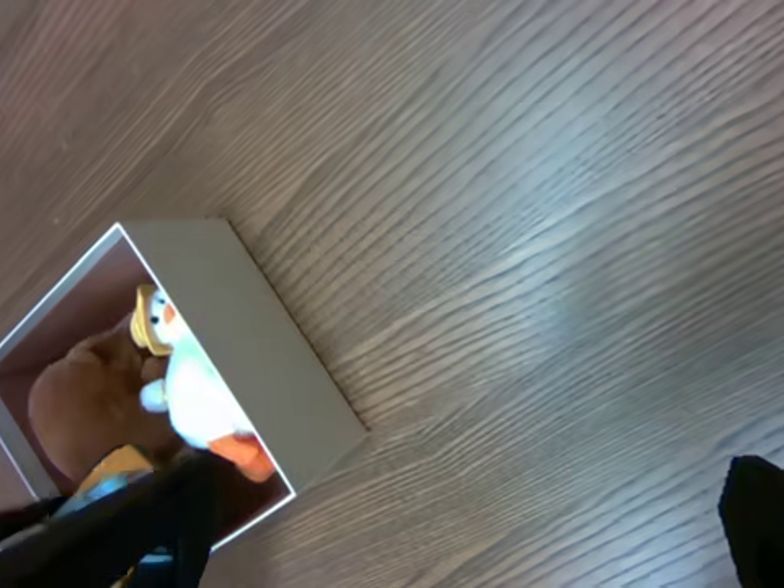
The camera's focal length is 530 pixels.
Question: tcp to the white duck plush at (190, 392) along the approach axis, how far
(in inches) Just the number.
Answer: 8.2

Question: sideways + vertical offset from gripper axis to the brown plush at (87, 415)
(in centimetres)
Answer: 26.1 left and 15.8 down

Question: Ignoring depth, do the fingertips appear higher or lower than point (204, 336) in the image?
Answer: lower

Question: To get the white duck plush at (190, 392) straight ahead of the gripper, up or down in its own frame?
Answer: down

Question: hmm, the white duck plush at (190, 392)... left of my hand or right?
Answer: left

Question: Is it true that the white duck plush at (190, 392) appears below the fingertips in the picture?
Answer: no

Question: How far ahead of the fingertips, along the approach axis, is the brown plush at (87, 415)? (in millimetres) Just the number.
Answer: 222

